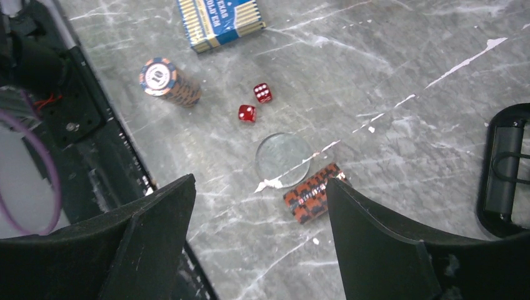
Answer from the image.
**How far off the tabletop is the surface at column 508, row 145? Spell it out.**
Two centimetres

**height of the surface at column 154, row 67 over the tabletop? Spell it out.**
Seven centimetres

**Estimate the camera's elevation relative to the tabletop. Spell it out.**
Thirty-two centimetres

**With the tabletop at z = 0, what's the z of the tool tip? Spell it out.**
Seventeen centimetres

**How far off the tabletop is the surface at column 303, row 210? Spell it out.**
Four centimetres

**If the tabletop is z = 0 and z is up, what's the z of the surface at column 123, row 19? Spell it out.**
Zero centimetres

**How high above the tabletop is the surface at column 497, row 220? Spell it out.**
Two centimetres

